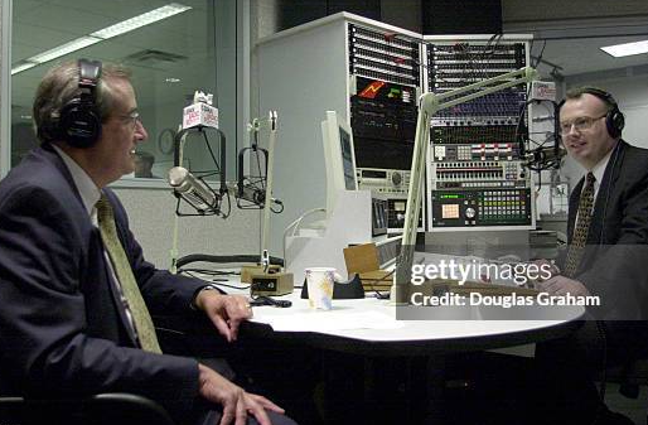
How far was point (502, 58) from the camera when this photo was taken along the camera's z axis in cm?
295

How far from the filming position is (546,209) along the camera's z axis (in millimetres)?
2892

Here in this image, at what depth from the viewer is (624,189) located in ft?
5.62

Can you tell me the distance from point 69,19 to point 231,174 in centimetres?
239

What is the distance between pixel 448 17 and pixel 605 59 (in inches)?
34.8

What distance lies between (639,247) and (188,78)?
2522 mm

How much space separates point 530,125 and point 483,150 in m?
0.25

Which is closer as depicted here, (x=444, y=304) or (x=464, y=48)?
(x=444, y=304)

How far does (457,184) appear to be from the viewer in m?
2.88

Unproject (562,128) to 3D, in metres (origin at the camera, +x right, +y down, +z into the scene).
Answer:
(0.82, -0.29, 2.02)

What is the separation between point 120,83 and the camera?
1.18 m

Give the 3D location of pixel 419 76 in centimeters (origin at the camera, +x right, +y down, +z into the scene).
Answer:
(48, -68, 297)

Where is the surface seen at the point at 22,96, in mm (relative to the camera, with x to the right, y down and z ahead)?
(-1140, -438, 2235)

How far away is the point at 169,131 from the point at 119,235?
1.83 meters

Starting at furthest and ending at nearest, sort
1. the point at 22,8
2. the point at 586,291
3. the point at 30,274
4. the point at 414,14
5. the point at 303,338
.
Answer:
the point at 414,14, the point at 22,8, the point at 586,291, the point at 303,338, the point at 30,274

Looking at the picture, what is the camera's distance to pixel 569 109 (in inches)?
78.6

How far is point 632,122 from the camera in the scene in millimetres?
2655

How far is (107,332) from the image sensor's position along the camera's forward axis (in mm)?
1009

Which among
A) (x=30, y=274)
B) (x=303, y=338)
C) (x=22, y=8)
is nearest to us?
(x=30, y=274)

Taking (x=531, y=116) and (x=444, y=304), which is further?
(x=531, y=116)

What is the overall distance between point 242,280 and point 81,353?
101cm

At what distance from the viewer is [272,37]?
3008 millimetres
